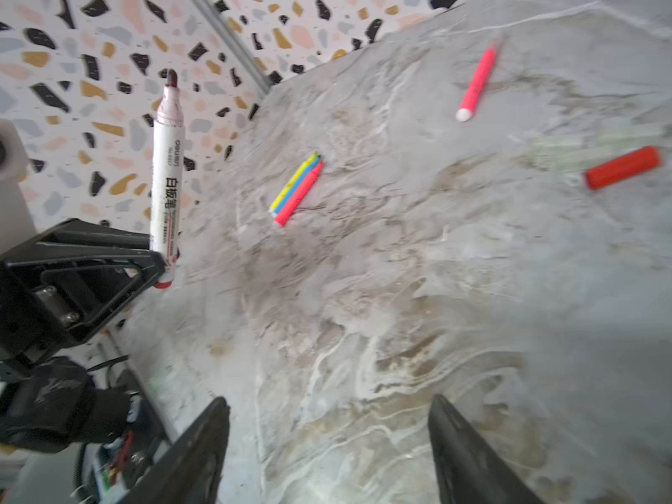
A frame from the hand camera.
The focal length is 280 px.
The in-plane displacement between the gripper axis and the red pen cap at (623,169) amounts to 8.6 in to the right and 1.7 in up.
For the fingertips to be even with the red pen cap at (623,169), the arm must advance 5.7 in.
